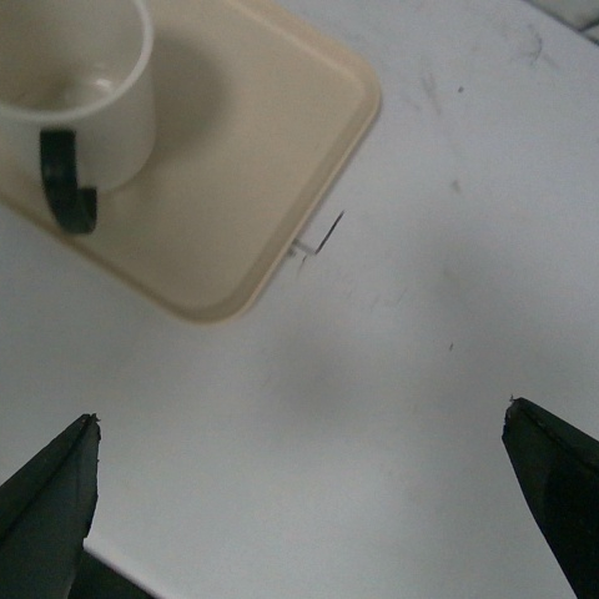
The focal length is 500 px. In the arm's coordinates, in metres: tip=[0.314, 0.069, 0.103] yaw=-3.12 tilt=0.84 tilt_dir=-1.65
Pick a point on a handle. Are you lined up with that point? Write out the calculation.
Handle: pixel (69, 189)
Going straight down, the gripper lands at: (213, 446)
Error right in the picture ≈ -0.078 m
Error up in the picture ≈ 0.112 m
Picture right, in the arm's axes = (cos(yaw), sin(yaw)) = (cos(-3.12), sin(-3.12)) = (-1.000, -0.022)
Picture up, in the arm's axes = (-sin(yaw), cos(yaw)) = (0.022, -1.000)
Move = error right × picture right + error up × picture up = -0.078 × (-1.000, -0.022) + 0.112 × (0.022, -1.000) = (0.080, -0.110) m
Target = tip + move = (0.314, 0.069) + (0.080, -0.110) = (0.394, -0.041) m
Distance to move = √(0.080² + (-0.110)²) = 0.136 m
Lined up (within 0.02 m)? 0.136 ≥ 0.02, so no
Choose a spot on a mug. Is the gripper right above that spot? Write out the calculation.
Mug: pixel (54, 87)
Going straight down, the gripper lands at: (213, 446)
Error right in the picture ≈ -0.111 m
Error up in the picture ≈ 0.218 m
Picture right, in the arm's axes = (cos(yaw), sin(yaw)) = (cos(-3.12), sin(-3.12)) = (-1.000, -0.022)
Picture up, in the arm's axes = (-sin(yaw), cos(yaw)) = (0.022, -1.000)
Move = error right × picture right + error up × picture up = -0.111 × (-1.000, -0.022) + 0.218 × (0.022, -1.000) = (0.116, -0.216) m
Target = tip + move = (0.314, 0.069) + (0.116, -0.216) = (0.430, -0.147) m
Distance to move = √(0.116² + (-0.216)²) = 0.245 m
Lined up (within 0.02 m)? 0.245 ≥ 0.02, so no
